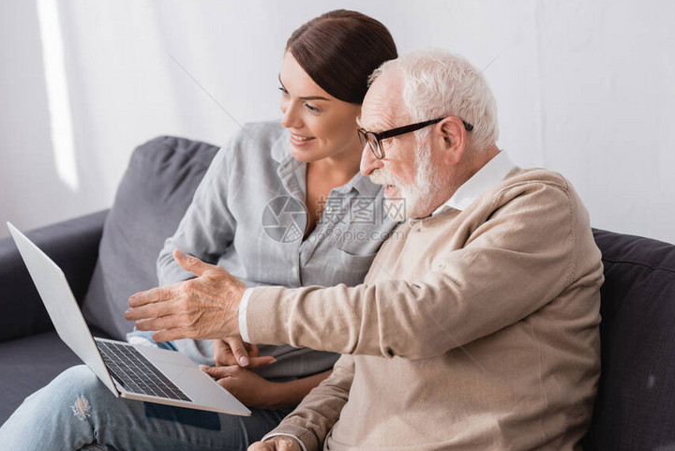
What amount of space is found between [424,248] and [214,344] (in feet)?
1.78

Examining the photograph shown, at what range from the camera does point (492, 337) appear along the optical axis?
1.15 metres

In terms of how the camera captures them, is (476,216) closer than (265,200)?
Yes

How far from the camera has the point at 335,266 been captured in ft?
5.08

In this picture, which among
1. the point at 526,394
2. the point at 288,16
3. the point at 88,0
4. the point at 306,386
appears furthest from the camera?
the point at 88,0

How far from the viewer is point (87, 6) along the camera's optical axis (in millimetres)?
2773

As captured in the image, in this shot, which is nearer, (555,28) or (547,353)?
(547,353)

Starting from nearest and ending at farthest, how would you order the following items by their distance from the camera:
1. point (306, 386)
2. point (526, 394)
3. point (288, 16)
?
1. point (526, 394)
2. point (306, 386)
3. point (288, 16)

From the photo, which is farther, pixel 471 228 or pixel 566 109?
pixel 566 109

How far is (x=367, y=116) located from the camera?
1301mm

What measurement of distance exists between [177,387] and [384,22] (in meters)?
1.04

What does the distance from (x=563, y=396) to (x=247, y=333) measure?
1.54ft

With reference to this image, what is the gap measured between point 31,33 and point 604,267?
2473 millimetres

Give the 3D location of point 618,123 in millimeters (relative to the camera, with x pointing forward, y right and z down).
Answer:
(1582, 557, -203)

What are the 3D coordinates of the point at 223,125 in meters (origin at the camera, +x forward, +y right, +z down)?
(2.44, -0.35, -0.31)

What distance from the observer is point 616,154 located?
1.60 m

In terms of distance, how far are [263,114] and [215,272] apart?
3.71 feet

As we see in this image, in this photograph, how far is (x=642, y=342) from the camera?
121 centimetres

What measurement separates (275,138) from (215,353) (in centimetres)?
46

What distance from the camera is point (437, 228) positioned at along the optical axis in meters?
1.29

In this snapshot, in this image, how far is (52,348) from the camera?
2017 mm

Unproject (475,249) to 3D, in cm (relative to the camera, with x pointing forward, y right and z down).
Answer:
(111, 19, 3)

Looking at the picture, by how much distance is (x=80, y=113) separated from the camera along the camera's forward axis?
2.96m
